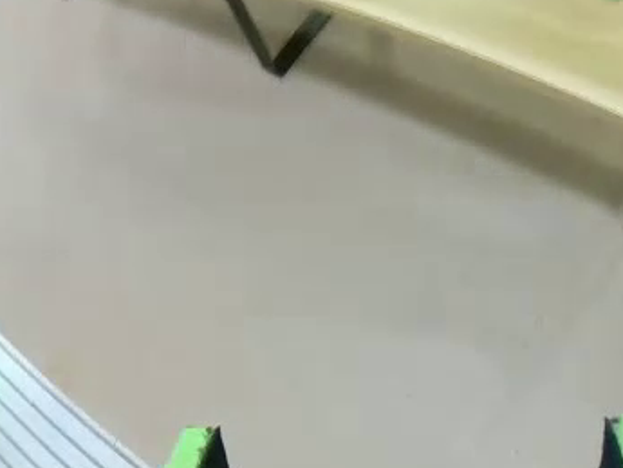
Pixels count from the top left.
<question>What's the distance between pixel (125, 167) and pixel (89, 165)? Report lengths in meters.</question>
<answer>about 0.052 m</answer>
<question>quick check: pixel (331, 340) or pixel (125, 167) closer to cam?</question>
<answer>pixel (331, 340)</answer>
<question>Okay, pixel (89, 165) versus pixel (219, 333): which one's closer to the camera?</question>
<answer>pixel (219, 333)</answer>
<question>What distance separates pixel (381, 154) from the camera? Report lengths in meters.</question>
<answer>about 0.617 m</answer>
